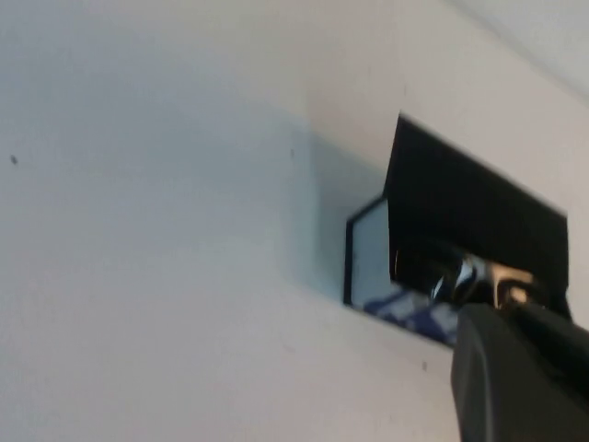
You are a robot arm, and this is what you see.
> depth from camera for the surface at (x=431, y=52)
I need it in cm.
about 58.1 centimetres
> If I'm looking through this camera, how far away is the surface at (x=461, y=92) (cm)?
about 56.7 centimetres
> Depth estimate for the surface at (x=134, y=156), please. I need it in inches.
about 11.8 inches
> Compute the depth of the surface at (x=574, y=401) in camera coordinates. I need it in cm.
about 7.4 centimetres
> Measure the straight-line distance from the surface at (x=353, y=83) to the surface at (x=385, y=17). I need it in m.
about 0.139 metres
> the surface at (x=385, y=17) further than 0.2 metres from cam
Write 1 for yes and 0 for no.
1
